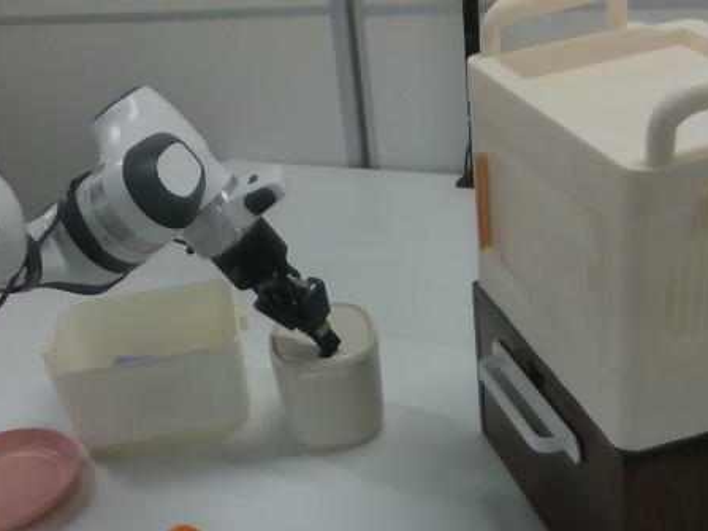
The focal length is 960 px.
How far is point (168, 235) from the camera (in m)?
0.928
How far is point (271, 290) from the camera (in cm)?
107.9
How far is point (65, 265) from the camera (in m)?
0.943
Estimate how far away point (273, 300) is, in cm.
108.9
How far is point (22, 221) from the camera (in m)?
0.750
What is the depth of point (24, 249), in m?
0.757
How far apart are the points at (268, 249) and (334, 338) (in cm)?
13.9
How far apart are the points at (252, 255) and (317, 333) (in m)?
0.129
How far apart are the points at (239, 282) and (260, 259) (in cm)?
3.8
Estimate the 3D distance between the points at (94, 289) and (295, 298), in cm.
21.8
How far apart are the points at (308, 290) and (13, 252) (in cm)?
36.8
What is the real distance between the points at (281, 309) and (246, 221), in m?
0.125
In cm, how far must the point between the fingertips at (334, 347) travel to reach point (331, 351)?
1.2
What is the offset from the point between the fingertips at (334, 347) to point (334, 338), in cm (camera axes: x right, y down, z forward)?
0.0, -1.1, -1.4
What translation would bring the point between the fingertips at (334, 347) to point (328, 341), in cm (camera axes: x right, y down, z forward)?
-0.7, -0.7, -2.0
